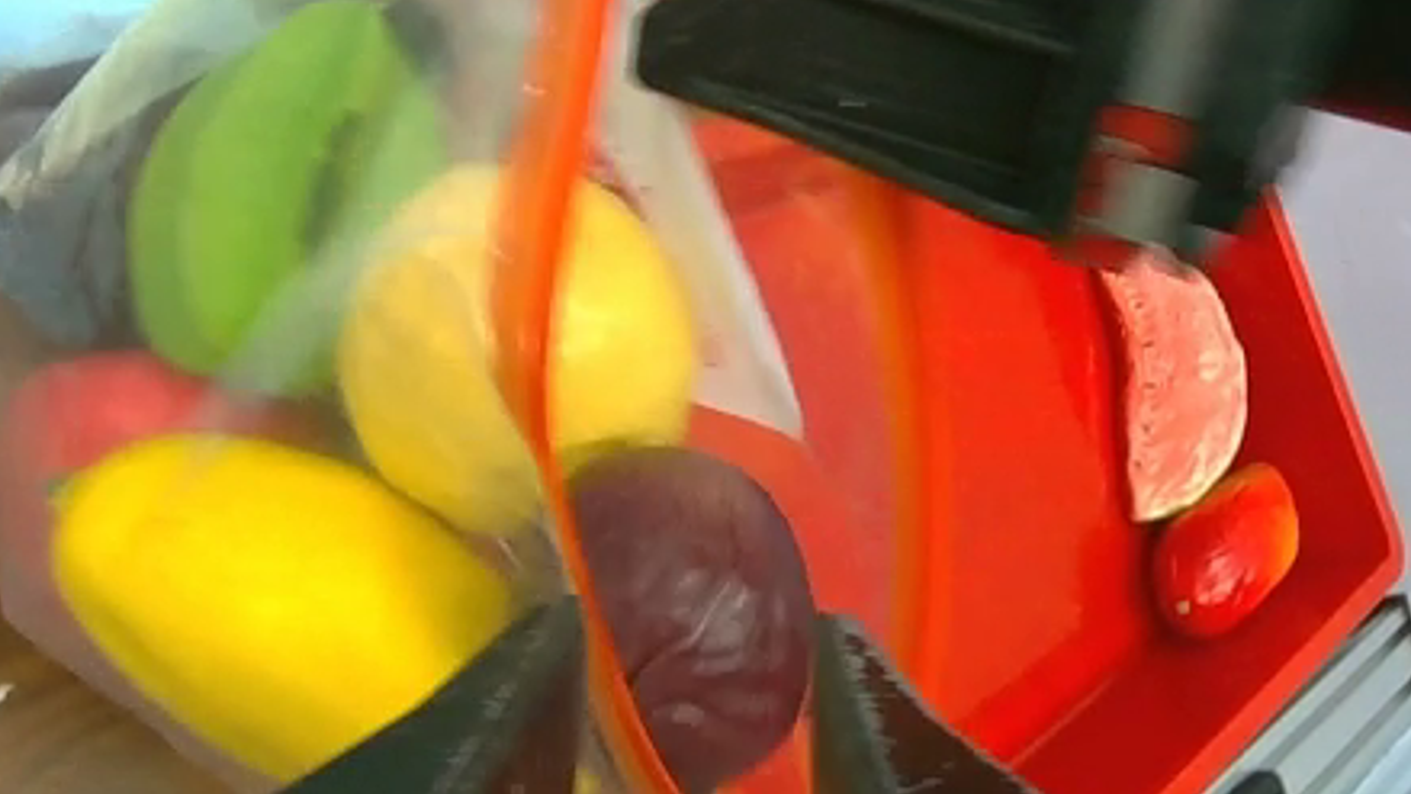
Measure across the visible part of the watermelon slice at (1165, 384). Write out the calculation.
Actual span ≈ 6.2 cm
Edges: (1121, 390), (1246, 374)
Apparent span = √((1246 - 1121)² + (390 - 374)²) = 126 px
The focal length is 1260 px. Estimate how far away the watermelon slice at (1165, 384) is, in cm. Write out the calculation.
Distance from the camera = focal length · actual span / apparent span = 1260 · 6.2 / 126 = 62.0 cm
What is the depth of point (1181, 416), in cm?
61.0
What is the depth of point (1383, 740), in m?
0.720
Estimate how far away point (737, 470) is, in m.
0.239
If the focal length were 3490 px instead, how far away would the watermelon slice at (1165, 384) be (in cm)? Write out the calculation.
Distance from the camera = focal length · actual span / apparent span = 3490 · 6.2 / 126 = 171.7 cm
